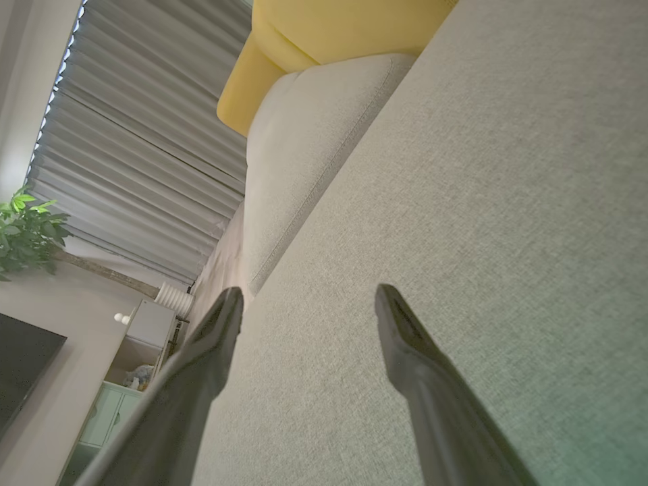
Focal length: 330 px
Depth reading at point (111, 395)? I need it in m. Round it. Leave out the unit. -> 2.1
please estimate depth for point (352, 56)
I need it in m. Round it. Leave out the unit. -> 1.0
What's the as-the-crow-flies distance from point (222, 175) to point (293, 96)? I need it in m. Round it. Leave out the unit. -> 2.7
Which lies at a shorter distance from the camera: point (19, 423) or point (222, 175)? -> point (19, 423)
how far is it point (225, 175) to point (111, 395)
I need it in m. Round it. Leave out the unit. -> 2.4
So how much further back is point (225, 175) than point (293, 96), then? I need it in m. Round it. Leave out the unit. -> 2.5
